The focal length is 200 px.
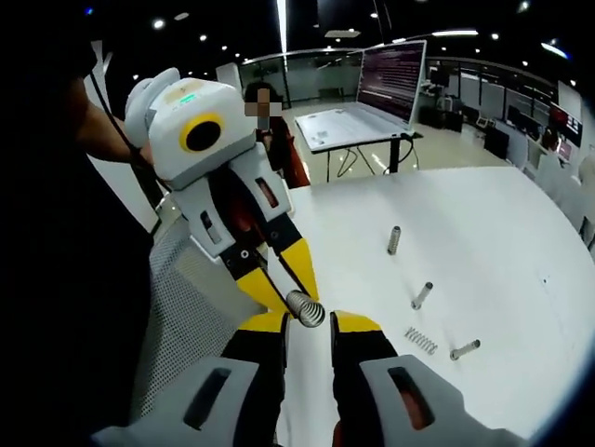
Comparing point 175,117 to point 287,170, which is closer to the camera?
point 175,117

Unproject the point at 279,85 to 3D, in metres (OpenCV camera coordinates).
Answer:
(-0.767, -4.242, 4.718)

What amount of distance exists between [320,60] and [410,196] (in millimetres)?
5973

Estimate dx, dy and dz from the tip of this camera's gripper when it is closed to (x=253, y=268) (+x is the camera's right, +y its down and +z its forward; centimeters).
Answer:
(-3.9, -3.4, 0.4)

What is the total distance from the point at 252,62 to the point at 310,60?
171.9cm

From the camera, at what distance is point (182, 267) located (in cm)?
20.5

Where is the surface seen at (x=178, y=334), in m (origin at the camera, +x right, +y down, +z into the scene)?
(-0.142, 0.119, 0.163)

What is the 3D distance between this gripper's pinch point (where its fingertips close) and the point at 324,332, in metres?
0.145

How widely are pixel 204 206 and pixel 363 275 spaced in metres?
0.257

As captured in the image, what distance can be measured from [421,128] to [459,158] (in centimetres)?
171.3

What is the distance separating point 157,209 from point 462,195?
307.0 cm

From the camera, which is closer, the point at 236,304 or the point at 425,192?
the point at 236,304

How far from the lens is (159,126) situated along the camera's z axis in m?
0.073

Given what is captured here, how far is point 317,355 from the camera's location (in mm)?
219

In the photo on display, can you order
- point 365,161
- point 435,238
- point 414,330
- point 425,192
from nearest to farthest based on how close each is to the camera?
point 414,330
point 435,238
point 425,192
point 365,161

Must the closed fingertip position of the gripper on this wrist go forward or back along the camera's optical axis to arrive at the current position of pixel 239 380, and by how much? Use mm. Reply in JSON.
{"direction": "back", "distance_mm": 78}

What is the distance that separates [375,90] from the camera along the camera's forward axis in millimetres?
476

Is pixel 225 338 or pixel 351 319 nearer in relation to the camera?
pixel 351 319

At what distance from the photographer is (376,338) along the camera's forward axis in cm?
7.4

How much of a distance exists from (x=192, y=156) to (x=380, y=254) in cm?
31.6

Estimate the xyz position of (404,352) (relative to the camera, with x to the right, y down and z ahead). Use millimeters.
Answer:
(132, 164, 198)

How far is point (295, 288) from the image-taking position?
30.4cm

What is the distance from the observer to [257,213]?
0.474ft

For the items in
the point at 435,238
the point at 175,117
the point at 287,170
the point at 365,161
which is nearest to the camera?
the point at 175,117

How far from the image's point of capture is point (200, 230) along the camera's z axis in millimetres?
128

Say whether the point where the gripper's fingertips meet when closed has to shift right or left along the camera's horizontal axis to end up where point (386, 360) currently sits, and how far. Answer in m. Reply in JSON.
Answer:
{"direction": "right", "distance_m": 0.026}

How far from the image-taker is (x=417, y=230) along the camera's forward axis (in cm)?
35.3
